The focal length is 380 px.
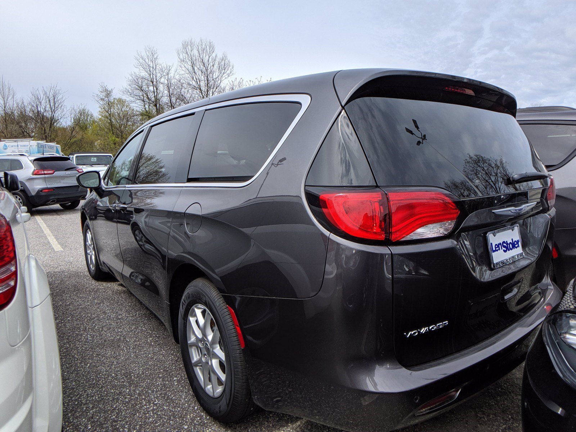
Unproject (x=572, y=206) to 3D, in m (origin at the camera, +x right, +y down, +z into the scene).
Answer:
(2.17, -0.07, 2.92)

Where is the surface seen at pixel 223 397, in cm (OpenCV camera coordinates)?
(-32, 89, 188)

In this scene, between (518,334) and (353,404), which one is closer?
(353,404)

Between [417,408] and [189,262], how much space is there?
1260mm

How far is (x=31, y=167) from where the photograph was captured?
10.7 meters

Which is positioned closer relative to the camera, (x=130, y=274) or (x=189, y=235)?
(x=189, y=235)

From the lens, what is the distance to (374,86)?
5.00ft

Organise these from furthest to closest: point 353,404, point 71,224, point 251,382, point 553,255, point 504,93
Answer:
1. point 71,224
2. point 553,255
3. point 504,93
4. point 251,382
5. point 353,404

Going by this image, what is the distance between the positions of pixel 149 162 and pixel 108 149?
39520mm

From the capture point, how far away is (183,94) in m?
35.0

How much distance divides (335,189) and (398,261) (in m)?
0.34

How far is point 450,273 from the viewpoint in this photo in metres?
1.42

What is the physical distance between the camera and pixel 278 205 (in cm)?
154

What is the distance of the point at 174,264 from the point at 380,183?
1347 mm

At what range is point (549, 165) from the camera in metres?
3.21

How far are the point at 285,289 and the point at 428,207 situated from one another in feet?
2.01

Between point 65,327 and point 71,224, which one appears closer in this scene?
point 65,327

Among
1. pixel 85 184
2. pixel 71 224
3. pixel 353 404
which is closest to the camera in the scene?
pixel 353 404

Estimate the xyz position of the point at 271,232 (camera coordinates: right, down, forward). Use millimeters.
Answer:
(-68, 68, 1549)

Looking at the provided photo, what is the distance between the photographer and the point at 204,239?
1908 mm

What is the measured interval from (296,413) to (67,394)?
5.01 ft

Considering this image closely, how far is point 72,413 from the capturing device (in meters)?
2.12

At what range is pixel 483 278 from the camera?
5.04 feet
